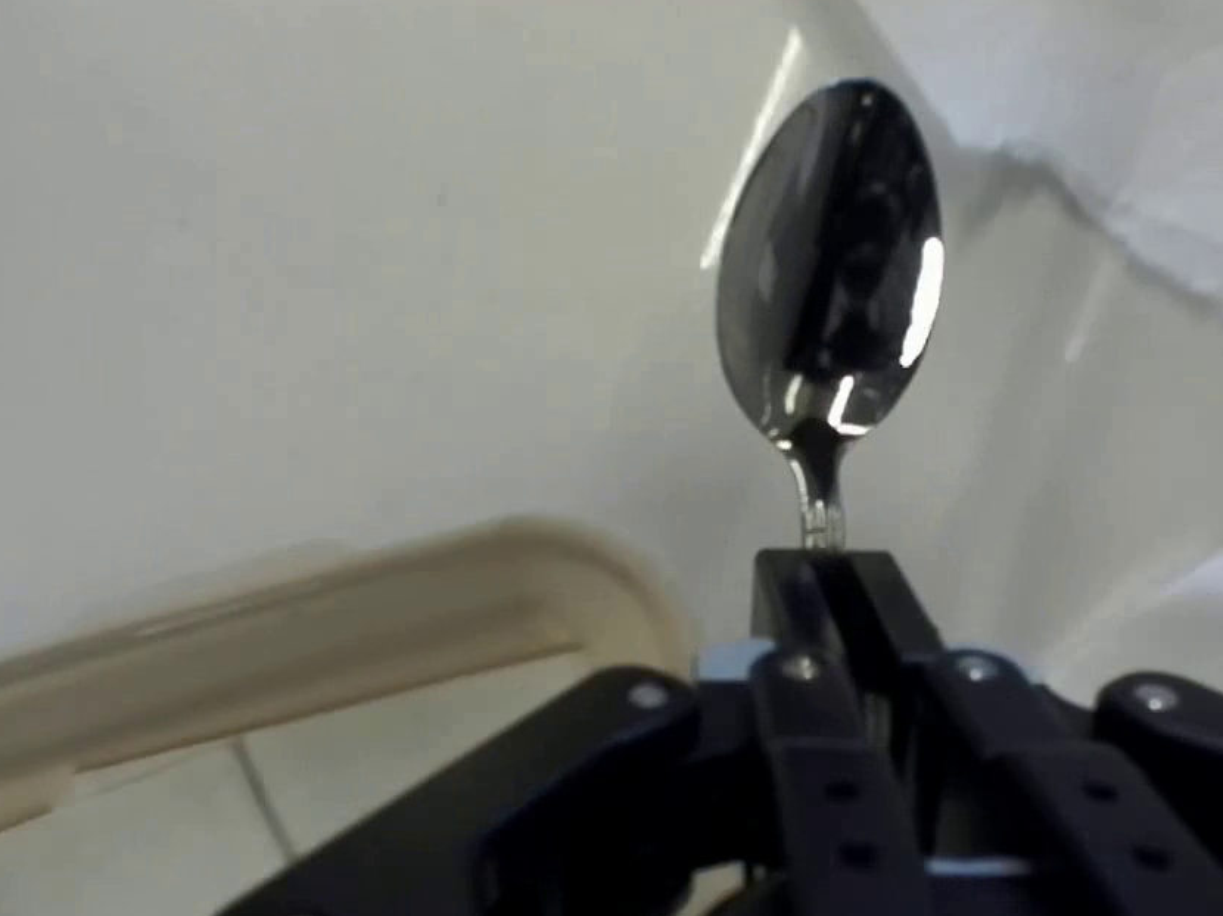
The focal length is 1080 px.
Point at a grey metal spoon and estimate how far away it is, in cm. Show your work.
Pixel: (828, 262)
Edge pixels: (780, 449), (884, 87)
Size in pixels = √((884 - 780)² + (449 - 87)²) = 377 px
Real size ≈ 5.5 cm
Distance from the camera = focal length · real size / size in pixels = 1080 · 5.5 / 377 = 15.8 cm
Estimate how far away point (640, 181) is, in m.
0.245
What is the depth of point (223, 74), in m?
0.241
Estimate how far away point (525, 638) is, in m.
0.241
